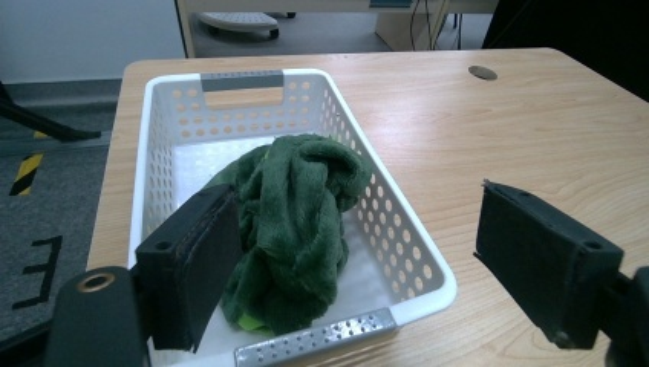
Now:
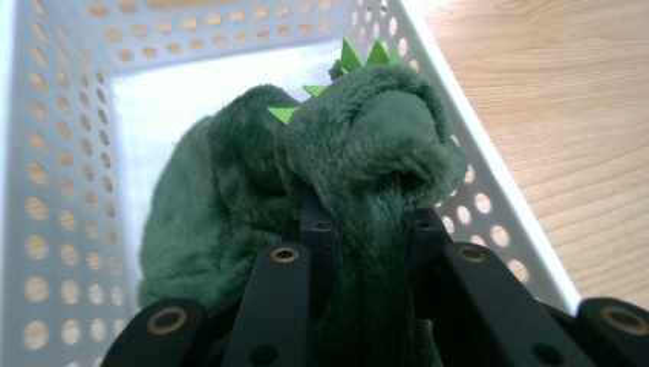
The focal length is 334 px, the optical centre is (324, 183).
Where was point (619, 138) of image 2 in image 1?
hidden
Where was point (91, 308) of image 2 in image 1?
hidden
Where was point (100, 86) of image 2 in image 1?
[170, 148]
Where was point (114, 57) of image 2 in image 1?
[179, 134]
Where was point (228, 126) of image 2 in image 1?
[247, 156]
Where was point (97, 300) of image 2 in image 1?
hidden
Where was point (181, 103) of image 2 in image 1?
[214, 160]
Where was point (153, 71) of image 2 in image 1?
[199, 144]
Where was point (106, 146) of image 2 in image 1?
[170, 177]
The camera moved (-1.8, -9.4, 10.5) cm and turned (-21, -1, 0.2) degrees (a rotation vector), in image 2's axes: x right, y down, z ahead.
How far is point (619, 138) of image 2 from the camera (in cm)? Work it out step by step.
Same point in image 1: hidden, so can't triangulate
Depth: about 23.0 cm
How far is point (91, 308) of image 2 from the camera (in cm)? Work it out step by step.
Same point in image 1: hidden, so can't triangulate
Depth: about 13.0 cm
